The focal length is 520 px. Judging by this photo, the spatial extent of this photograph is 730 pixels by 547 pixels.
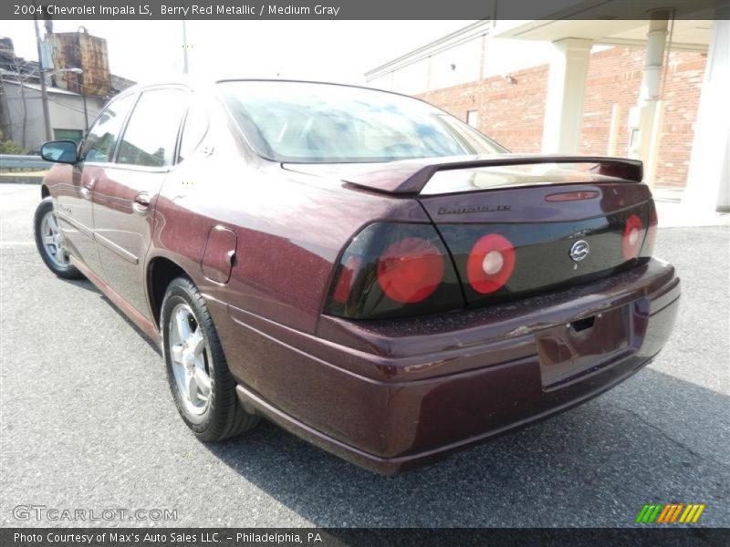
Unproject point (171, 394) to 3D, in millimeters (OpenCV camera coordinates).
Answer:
(-958, 597, 2564)

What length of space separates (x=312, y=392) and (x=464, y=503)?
2.61 feet

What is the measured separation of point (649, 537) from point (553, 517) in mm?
303

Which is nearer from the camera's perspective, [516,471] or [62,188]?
[516,471]

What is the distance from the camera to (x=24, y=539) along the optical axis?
5.59ft

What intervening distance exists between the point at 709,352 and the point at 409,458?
104 inches

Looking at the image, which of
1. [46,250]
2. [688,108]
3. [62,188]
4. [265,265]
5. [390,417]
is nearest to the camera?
[390,417]

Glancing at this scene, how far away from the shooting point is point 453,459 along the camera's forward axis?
2141 millimetres

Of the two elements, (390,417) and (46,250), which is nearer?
(390,417)

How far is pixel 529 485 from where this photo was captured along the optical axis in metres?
1.97

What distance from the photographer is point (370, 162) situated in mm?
2100

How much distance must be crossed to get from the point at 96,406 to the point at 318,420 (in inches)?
60.1

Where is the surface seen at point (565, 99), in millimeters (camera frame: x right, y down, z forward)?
(4733, -4108, 12266)

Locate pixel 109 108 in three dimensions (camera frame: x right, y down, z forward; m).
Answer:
(-1.76, -1.14, 3.57)

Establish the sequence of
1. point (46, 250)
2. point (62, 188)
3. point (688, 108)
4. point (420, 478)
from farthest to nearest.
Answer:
point (688, 108)
point (46, 250)
point (62, 188)
point (420, 478)

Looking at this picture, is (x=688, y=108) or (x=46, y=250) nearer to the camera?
(x=46, y=250)

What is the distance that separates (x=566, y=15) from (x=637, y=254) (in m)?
9.89

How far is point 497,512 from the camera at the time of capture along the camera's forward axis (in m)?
1.84

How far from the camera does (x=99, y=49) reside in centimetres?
3628

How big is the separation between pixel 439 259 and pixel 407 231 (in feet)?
0.43

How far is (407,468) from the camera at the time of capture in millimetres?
1449

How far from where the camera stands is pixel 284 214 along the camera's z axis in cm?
164

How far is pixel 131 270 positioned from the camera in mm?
2600
